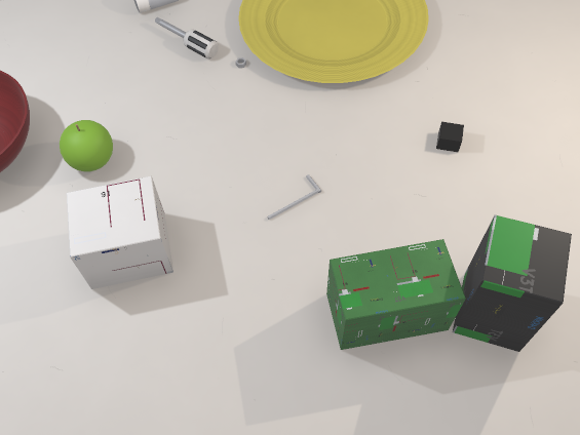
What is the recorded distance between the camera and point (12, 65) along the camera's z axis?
87.6 cm

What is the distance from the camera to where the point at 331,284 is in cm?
63.6

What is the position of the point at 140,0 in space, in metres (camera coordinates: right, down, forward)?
(-0.217, -0.313, 0.901)

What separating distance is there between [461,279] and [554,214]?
0.465ft

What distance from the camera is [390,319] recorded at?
602mm

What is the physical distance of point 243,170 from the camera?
2.536 ft

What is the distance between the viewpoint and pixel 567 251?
56.8cm

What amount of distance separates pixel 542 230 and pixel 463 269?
5.23 inches

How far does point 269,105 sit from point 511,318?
41.0 centimetres

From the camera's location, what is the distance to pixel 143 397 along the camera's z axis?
2.056ft

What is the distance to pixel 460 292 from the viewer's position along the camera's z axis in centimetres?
59.4

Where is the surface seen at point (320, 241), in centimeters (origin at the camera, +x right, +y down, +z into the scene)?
(3.5, 2.8, 71.9)

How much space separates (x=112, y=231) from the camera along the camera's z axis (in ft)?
2.095

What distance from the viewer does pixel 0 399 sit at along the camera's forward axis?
62.6cm

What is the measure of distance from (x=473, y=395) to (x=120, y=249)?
383 mm

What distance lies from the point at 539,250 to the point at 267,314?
27.7cm

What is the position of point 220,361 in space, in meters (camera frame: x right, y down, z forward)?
(-0.073, 0.150, 0.646)
